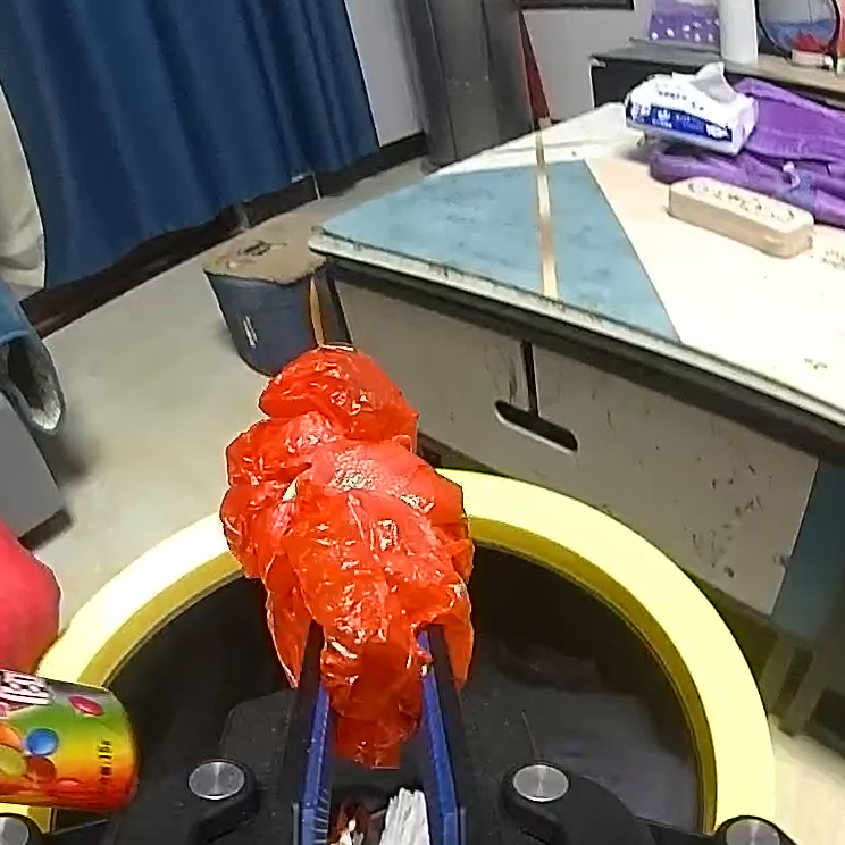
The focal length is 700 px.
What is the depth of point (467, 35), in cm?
184.4
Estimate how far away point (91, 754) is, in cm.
12.9
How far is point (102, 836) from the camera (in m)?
0.071
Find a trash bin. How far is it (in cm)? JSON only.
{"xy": [586, 618], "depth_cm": 26.3}
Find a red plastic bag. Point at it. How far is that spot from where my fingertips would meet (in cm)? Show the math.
Where the fingertips would meet: pixel (382, 667), depth ~ 12.9 cm
Red plastic bag: pixel (353, 535), depth ~ 12.7 cm
Ahead = object depth - fingertip depth = 12.7 - 12.9 = -0.2 cm
Right of the fingertips ~ -0.5 cm
Down from the fingertips ~ -2.6 cm
Distance = sqrt(ahead**2 + right**2 + down**2) = sqrt((-0.2)**2 + (-0.5)**2 + (-2.6)**2) = 2.7 cm
